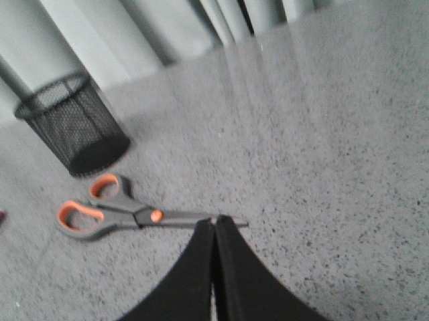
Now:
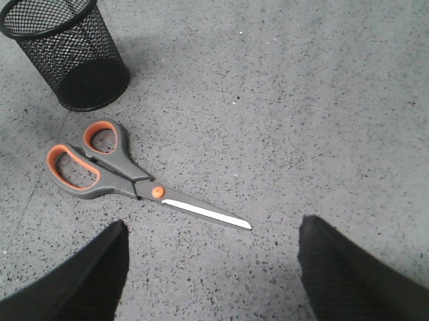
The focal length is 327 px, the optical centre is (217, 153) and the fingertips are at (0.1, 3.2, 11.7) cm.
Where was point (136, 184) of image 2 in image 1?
[136, 215]
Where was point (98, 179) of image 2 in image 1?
[102, 220]
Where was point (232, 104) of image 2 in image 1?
[218, 135]
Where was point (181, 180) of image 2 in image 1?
[179, 202]
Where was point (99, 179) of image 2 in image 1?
[103, 219]
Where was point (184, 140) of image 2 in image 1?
[179, 172]
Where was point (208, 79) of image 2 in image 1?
[195, 124]
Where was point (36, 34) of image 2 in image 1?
[41, 112]
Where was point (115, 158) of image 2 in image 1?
[117, 199]
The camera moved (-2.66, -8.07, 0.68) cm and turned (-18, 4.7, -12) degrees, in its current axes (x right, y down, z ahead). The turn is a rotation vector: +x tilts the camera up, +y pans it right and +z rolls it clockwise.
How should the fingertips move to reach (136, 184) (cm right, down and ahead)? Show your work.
Match in image 1: (136, 215)
Lens distortion: small
Corrected for the turn = (136, 215) rotated by (18, -4.7, 12) degrees = (106, 91)
Shift in y = 91 − 184 = -93 px
Pixels from centre = 91 − 153 = -62 px
Depth = (focal length × move down − pixels from centre × move ahead) ÷ shift = (327 × (-8.07) − (-62) × 0.68) ÷ (-93) = (-2638.89 − (-42.16)) ÷ (-93) = -2596.73 ÷ (-93) = 27.9 cm
Right of the camera = (x − centre x) × depth ÷ focal length = (136 − 217) × 27.9 ÷ 327 = -6.9 cm
Down from the camera = (y − centre y) × depth ÷ focal length = (184 − 153) × 27.9 ÷ 327 = 2.6 cm
From the fingertips = (right, down, depth) − fingertips = (-6.9, 2.6, 27.9) − (0.1, 3.2, 11.7) = (-7.0, -0.6, 16.2) cm
Is that point where the fingertips would close? no
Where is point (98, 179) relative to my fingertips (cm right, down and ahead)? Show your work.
Match in image 1: (102, 220)
Lens distortion: small
Corrected for the turn = (102, 220) rotated by (18, -4.7, 12) degrees = (70, 88)
Shift in y = 88 − 179 = -91 px
Pixels from centre = 88 − 153 = -65 px
Depth = (focal length × move down − pixels from centre × move ahead) ÷ shift = (327 × (-8.07) − (-65) × 0.68) ÷ (-91) = (-2638.89 − (-44.2)) ÷ (-91) = -2594.69 ÷ (-91) = 28.5 cm
Right of the camera = (x − centre x) × depth ÷ focal length = (98 − 217) × 28.5 ÷ 327 = -10.4 cm
Down from the camera = (y − centre y) × depth ÷ focal length = (179 − 153) × 28.5 ÷ 327 = 2.3 cm
From the fingertips = (right, down, depth) − fingertips = (-10.4, 2.3, 28.5) − (0.1, 3.2, 11.7) = (-10.5, -0.9, 16.8) cm
Is that point where the fingertips would close? no
